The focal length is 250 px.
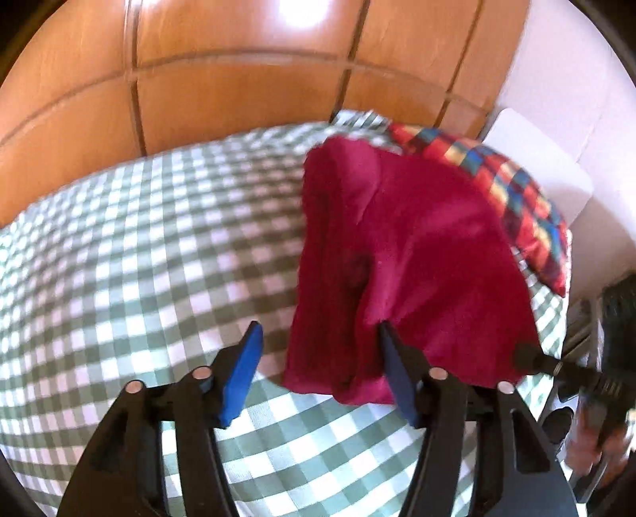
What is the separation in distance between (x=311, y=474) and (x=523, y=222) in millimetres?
410

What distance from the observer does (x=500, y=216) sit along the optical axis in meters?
0.288

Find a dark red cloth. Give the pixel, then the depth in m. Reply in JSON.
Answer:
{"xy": [409, 254], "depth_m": 0.145}

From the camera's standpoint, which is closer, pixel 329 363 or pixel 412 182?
pixel 329 363

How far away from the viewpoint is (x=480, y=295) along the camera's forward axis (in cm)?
13.9

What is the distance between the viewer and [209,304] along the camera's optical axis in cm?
15.9

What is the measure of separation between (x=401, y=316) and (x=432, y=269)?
0.042 m

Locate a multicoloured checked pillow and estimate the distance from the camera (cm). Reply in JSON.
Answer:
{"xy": [521, 198], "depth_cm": 30.6}

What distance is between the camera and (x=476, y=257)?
161 millimetres

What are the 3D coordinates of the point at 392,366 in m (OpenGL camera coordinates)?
(0.030, -0.040, -0.088)

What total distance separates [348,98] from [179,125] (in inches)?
13.14

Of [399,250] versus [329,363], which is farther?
[399,250]

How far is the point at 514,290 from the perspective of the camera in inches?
5.85

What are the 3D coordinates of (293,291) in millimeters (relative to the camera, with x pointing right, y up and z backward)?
(-18, -19, -180)

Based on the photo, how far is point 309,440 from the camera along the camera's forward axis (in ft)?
0.383

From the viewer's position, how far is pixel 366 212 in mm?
148

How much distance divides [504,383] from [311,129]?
1.355 ft

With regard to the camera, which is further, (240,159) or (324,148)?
(240,159)

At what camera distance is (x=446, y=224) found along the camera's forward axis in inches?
6.83
